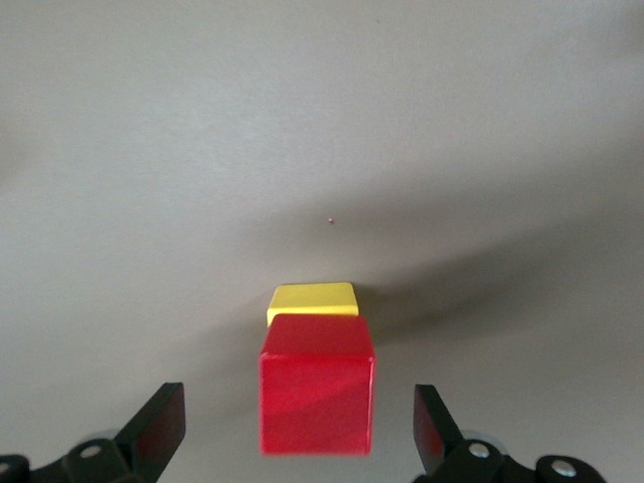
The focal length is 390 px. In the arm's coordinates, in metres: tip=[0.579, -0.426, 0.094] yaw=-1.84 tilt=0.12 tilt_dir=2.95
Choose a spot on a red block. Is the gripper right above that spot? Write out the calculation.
Red block: at (318, 387)
Spot straight below the gripper: (300, 391)
Error right in the picture ≈ 0.008 m
Error up in the picture ≈ 0.002 m
Picture right, in the arm's axes = (cos(yaw), sin(yaw)) = (cos(-1.84), sin(-1.84)) = (-0.266, -0.964)
Picture up, in the arm's axes = (-sin(yaw), cos(yaw)) = (0.964, -0.266)
Move = error right × picture right + error up × picture up = 0.008 × (-0.266, -0.964) + 0.002 × (0.964, -0.266) = (0.000, -0.008) m
New position = tip + move = (0.579, -0.426) + (0.000, -0.008) = (0.579, -0.434) m
Distance to move = √(0.000² + (-0.008)²) = 0.008 m
Lined up (within 0.02 m)? 0.008 < 0.02, so yes
